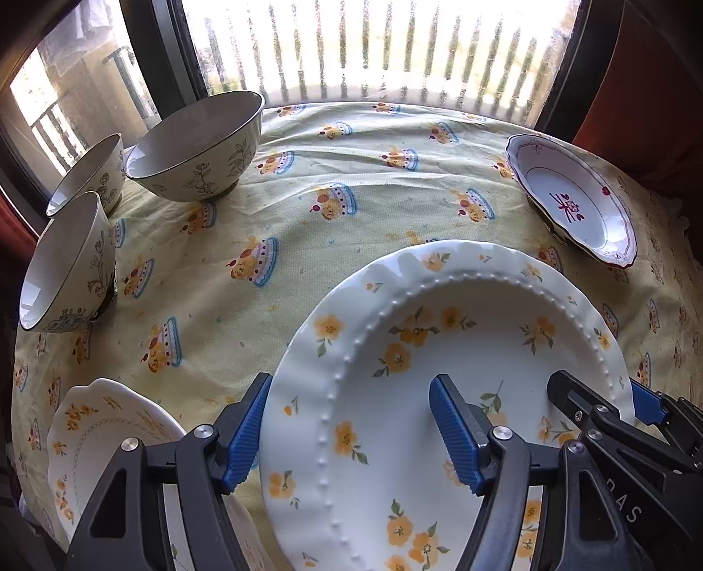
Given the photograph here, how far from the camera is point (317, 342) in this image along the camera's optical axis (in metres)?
0.107

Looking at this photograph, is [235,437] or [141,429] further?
[141,429]

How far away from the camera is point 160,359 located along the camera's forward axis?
0.143 meters

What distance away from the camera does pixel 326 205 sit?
20.4 cm

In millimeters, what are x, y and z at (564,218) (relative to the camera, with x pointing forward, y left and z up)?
(203, -207, 70)

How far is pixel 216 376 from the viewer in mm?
146

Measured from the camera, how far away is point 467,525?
0.084 metres

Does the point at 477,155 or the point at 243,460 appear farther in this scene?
the point at 477,155

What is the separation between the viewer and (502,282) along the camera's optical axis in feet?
0.425

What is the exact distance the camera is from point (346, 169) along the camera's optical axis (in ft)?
0.749

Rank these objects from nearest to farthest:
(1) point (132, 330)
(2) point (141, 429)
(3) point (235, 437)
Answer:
(3) point (235, 437) < (2) point (141, 429) < (1) point (132, 330)

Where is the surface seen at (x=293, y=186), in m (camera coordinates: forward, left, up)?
(0.217, 0.049, 0.084)

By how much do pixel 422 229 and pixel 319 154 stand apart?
124 millimetres

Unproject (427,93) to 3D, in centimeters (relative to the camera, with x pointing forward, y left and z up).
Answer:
(154.9, -53.1, 137.7)

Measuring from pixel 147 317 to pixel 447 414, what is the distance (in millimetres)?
206

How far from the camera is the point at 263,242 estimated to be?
0.608 ft

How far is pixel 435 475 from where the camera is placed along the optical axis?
101 mm

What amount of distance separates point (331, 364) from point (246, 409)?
37mm

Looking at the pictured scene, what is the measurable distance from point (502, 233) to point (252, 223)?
0.199 metres

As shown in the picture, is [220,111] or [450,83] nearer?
[220,111]

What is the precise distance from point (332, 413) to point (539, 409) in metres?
0.115

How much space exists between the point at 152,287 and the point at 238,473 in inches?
6.92

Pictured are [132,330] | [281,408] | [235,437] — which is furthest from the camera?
[132,330]
